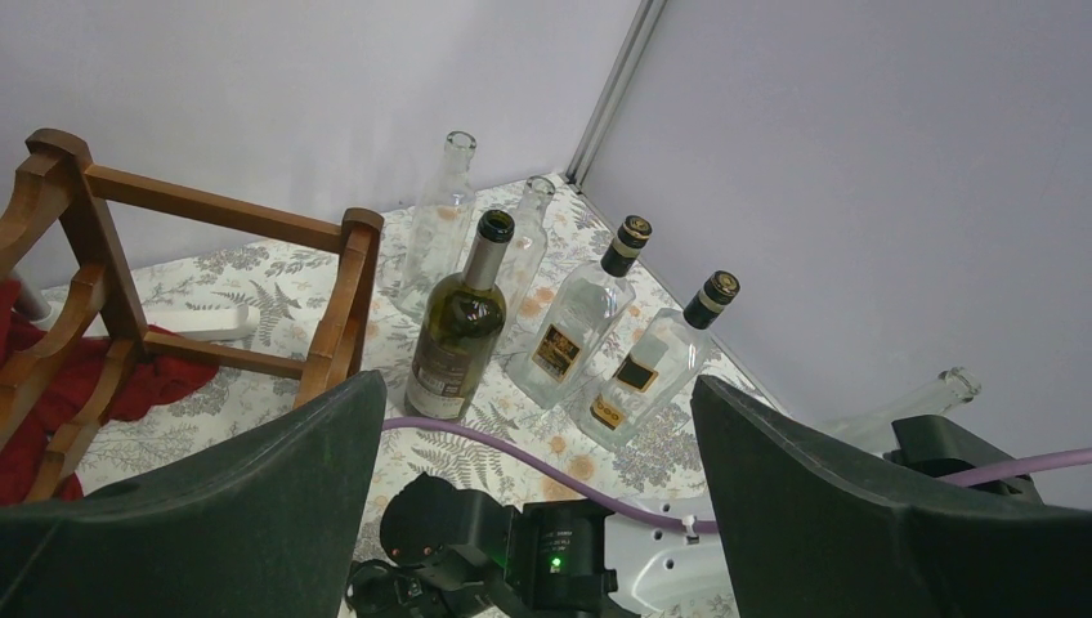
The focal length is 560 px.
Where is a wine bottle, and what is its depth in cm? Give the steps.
Position in the image: (464, 308)
Opposite edges: (427, 305), (504, 323)
Size in the image = sqrt((504 - 427)**2 + (323 - 305)**2) = 79 px
True size ~ 7.2 cm
Distance = focal length * true size / size in the image = 560 * 7.2 / 79 = 51.0 cm
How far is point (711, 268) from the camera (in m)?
0.91
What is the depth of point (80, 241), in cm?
43.2
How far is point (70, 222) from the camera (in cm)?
41.6
